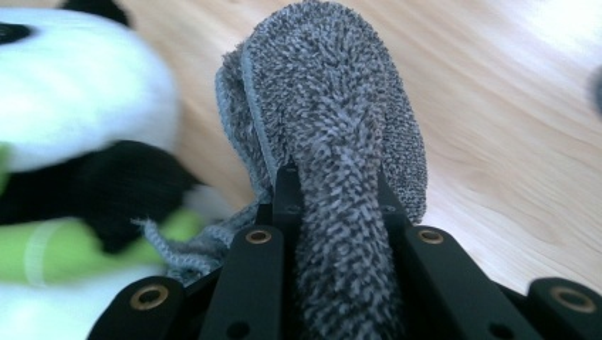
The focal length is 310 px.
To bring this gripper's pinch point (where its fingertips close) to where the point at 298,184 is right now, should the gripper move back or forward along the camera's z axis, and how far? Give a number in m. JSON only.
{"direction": "back", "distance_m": 0.024}

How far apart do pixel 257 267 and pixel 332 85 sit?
60mm

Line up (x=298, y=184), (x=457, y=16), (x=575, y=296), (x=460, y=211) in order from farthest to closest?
(x=457, y=16) > (x=460, y=211) > (x=298, y=184) > (x=575, y=296)

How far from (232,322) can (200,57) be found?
206 millimetres

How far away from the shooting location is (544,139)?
0.19 metres

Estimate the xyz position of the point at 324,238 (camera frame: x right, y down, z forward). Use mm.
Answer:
(6, 16, 71)

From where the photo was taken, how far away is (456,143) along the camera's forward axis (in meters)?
0.20

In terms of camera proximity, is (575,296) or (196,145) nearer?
(575,296)

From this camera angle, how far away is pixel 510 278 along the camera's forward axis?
181 millimetres

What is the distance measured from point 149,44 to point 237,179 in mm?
119

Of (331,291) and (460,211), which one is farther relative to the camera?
(460,211)

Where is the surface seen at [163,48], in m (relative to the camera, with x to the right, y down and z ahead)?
(-0.097, -0.086, 0.219)

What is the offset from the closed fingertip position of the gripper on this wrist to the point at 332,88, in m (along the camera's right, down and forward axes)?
(0.001, -0.032, -0.017)

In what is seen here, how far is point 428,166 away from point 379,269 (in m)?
0.14

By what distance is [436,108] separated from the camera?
200 mm

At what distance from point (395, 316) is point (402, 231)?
2.1 centimetres

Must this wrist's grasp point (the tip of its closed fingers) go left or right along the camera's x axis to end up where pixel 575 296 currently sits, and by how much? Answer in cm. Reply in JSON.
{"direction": "right", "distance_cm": 4.2}

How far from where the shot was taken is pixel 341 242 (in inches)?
2.74

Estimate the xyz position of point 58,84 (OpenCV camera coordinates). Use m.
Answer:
(-0.100, -0.036, 0.127)

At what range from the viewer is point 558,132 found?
193 mm

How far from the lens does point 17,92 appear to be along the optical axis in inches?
4.68

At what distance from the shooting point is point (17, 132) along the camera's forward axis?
11.7 centimetres

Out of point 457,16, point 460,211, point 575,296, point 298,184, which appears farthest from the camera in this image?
point 457,16

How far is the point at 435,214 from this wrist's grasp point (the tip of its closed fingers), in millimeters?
109

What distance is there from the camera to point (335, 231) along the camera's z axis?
0.235 feet

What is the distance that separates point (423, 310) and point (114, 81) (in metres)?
0.15

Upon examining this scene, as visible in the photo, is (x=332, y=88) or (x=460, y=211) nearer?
(x=332, y=88)
